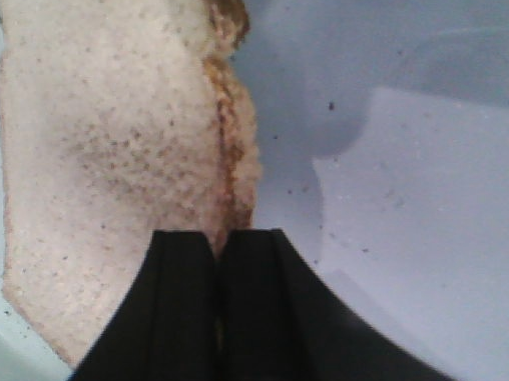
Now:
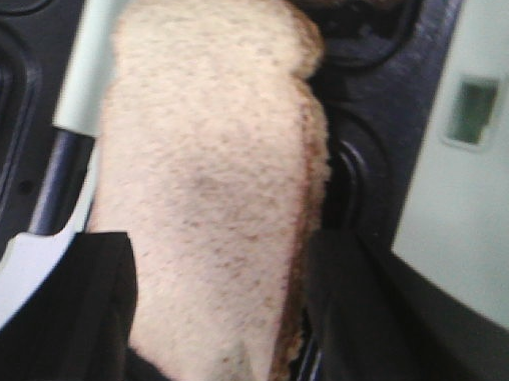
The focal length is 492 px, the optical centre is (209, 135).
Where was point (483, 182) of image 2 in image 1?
out of view
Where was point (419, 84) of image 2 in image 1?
out of view
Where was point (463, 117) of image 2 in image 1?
out of view
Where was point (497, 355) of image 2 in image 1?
on the gripper
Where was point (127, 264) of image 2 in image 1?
on the gripper
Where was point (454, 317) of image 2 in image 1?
on the gripper
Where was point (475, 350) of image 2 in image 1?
on the gripper
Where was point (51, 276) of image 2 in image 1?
on the gripper
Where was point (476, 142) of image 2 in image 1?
out of view
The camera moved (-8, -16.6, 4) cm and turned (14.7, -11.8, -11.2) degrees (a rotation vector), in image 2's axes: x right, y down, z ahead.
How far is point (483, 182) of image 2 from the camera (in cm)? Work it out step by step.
Same point in image 1: out of view, so can't triangulate
Depth ≈ 12.3 cm
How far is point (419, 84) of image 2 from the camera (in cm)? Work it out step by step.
Same point in image 1: out of view, so can't triangulate
Depth ≈ 13.7 cm
